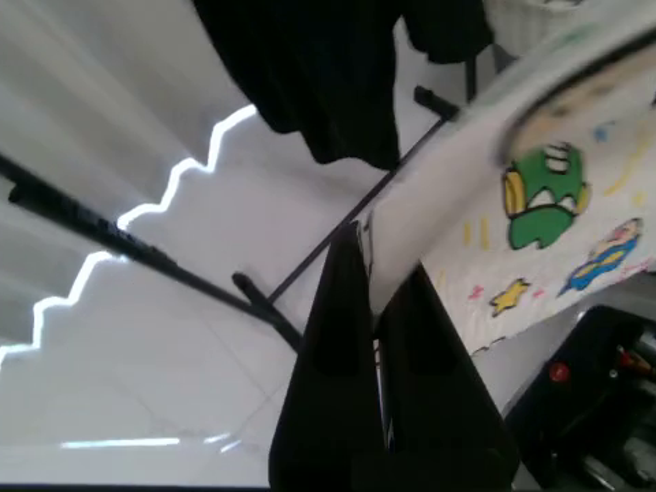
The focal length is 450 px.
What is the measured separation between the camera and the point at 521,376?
72.6 centimetres

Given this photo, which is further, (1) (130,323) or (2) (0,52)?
(1) (130,323)

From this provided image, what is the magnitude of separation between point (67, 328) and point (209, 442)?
578 millimetres

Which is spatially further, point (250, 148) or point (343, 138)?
point (250, 148)

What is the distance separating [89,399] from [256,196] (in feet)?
2.362

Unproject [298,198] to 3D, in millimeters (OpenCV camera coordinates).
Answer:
(-84, -133, 1256)

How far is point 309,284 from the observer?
114.9 centimetres

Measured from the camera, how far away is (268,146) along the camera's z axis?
134.8 centimetres

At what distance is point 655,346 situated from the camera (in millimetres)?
725

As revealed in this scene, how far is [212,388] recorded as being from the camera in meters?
1.112

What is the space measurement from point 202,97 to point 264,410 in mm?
922

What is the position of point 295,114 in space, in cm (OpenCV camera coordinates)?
(-5.4, -21.9, 73.6)

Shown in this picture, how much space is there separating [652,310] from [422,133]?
0.714 m

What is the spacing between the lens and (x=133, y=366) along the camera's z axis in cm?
118.9

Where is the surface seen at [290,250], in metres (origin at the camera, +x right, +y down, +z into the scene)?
(-0.102, 0.014, 1.203)

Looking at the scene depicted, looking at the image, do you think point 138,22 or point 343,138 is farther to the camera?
point 138,22

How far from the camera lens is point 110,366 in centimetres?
120.6

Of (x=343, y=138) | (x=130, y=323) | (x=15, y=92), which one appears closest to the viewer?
(x=343, y=138)

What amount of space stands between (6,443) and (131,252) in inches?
39.30

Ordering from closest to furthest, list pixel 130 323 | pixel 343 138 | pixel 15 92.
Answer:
pixel 343 138, pixel 15 92, pixel 130 323

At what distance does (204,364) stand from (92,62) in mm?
793

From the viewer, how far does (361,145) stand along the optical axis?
766 mm

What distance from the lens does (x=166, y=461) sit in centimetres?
106.8
